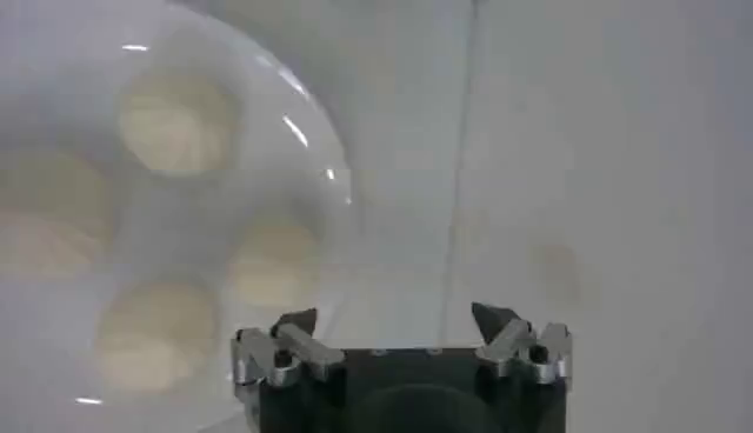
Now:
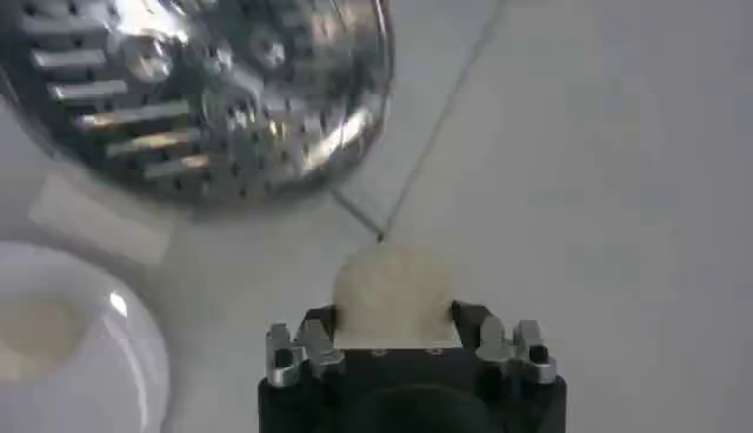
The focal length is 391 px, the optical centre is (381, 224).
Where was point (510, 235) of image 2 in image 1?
out of view
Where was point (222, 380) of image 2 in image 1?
[385, 170]
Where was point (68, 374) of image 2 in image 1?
[247, 177]
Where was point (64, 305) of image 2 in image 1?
[210, 94]
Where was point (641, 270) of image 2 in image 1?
out of view
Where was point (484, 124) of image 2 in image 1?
out of view
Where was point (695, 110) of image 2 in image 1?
out of view
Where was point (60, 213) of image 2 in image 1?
out of view
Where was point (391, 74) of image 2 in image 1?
out of view
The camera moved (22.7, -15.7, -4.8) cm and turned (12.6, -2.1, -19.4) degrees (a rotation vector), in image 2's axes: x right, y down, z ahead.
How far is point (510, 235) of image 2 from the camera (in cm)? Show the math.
Match in image 1: out of view, so can't triangulate
Depth ≈ 67.7 cm
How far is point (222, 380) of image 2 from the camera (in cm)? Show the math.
Match in image 1: (385, 170)
Lens distortion: small
Without the rotation = (385, 170) rotated by (-12.6, 2.1, 19.4) degrees = (402, 262)
Parallax in x = 402 − 222 = 180 px
Pixels from centre = 402 − 381 = 21 px
Depth = (focal length × move right − pixels from centre × move ahead) / parallax = (391 × 22.7 − 21 × (-4.8)) / 180 = (8875.7 − (-100.8)) / 180 = 8976.5 / 180 = 49.9 cm
